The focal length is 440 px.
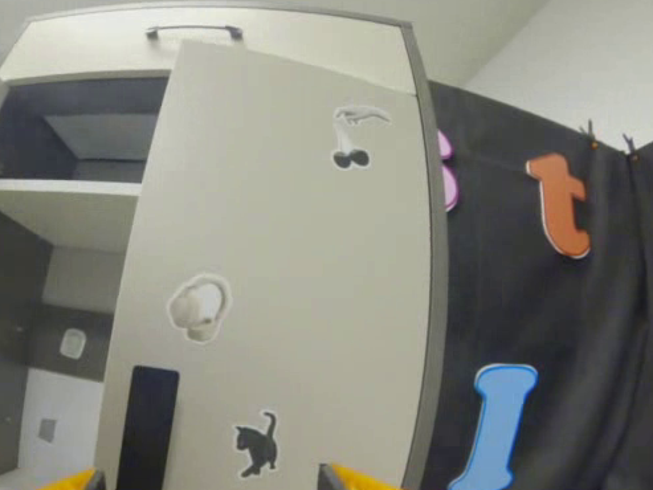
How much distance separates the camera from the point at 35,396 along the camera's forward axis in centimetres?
50.4

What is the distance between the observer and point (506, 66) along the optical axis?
1.583m

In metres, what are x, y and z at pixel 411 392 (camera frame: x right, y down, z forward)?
(0.072, 0.126, 0.309)

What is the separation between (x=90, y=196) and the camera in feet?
1.186

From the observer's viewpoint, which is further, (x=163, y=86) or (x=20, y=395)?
(x=20, y=395)

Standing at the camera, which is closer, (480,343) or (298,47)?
(298,47)

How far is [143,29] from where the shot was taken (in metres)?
0.407

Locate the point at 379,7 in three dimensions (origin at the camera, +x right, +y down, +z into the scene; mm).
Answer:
(288, -1075, 1450)

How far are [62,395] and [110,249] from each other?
0.916 feet

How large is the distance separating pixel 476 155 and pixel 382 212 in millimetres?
598

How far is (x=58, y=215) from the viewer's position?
419 mm

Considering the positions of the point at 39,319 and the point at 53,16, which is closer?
the point at 53,16

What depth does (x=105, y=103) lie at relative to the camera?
431mm

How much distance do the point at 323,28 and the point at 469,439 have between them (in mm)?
770

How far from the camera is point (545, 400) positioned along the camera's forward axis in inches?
28.19

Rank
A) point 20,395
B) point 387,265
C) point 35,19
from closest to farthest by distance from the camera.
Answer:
point 387,265 → point 35,19 → point 20,395

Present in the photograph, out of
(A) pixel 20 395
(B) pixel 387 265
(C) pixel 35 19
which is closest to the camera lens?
(B) pixel 387 265

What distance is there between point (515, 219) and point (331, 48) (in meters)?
0.550

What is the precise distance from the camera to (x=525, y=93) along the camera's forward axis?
1.452 m

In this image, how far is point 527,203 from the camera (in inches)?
32.24

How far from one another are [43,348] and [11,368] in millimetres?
84

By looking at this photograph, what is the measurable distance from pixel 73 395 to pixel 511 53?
2004 mm

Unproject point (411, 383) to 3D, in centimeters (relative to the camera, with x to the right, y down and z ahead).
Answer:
(7.2, 11.8, 31.1)
